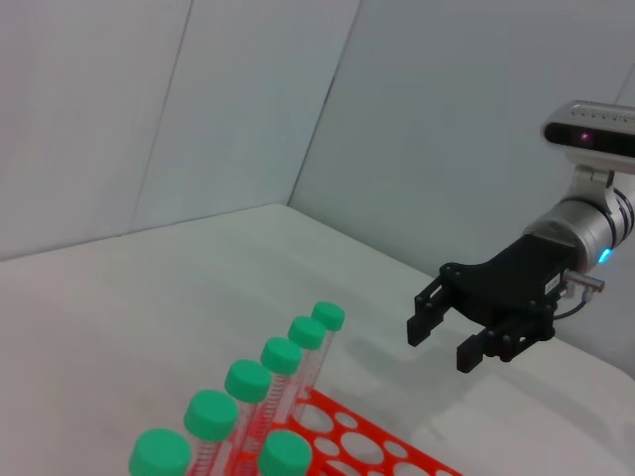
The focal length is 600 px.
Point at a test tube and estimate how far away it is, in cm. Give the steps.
Position in the image: (210, 416)
Opposite edges: (183, 425), (223, 441)
Span in pixels = √((223 − 183)² + (441 − 425)²) = 43 px
Actual span ≈ 1.9 cm
Depth = focal length × actual span / span in pixels = 600 × 1.9 / 43 = 26.5 cm
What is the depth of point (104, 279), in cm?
56.9
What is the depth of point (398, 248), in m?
0.963
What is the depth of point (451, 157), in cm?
90.2
